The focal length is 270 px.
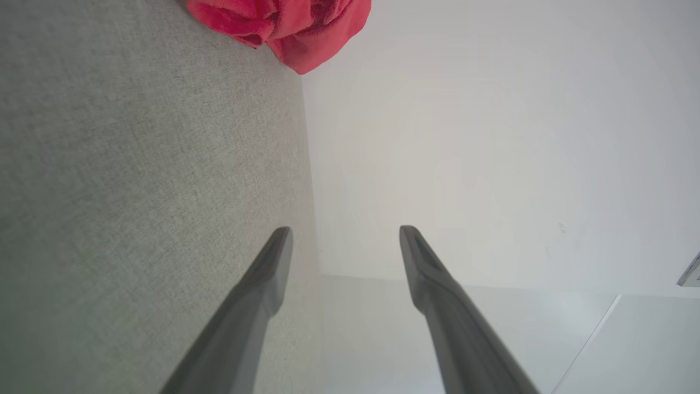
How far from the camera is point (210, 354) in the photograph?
0.180ft

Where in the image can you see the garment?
[284, 27]

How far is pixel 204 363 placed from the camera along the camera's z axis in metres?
0.053

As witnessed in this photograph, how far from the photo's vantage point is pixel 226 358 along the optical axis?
5.5cm

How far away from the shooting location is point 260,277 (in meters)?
0.077

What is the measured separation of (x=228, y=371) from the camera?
0.177ft
